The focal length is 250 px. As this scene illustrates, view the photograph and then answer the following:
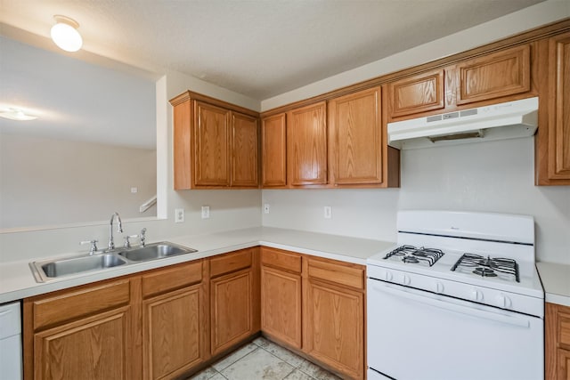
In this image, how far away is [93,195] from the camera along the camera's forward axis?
18.7 feet

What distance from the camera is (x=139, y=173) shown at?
21.6 ft

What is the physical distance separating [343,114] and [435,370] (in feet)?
5.83

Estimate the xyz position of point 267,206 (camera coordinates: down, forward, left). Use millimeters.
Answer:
(207, 3059, 213)

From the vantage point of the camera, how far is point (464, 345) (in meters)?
1.26

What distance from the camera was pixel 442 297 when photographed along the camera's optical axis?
4.29 feet

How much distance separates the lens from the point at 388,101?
71.6 inches

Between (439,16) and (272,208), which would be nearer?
(439,16)

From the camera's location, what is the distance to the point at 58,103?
300 cm

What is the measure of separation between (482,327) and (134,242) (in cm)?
235

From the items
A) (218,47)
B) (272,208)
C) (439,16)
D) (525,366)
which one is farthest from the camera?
(272,208)

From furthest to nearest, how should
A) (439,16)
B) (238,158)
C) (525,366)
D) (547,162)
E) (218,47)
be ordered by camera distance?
(238,158)
(218,47)
(439,16)
(547,162)
(525,366)

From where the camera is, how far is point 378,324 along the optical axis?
1.56 m

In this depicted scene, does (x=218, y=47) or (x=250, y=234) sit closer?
(x=218, y=47)

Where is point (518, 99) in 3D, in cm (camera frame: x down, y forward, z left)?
(-49, 136, -127)

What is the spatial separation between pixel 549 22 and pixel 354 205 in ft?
5.31

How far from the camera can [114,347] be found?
1.44 meters

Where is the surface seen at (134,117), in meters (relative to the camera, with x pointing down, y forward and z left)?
(-1.05, 3.65, 2.19)

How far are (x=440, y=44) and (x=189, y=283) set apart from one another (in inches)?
99.5

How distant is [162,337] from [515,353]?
76.0 inches

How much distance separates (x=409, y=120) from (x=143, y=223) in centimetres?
218

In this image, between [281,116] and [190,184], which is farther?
[281,116]

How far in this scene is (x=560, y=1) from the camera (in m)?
1.45
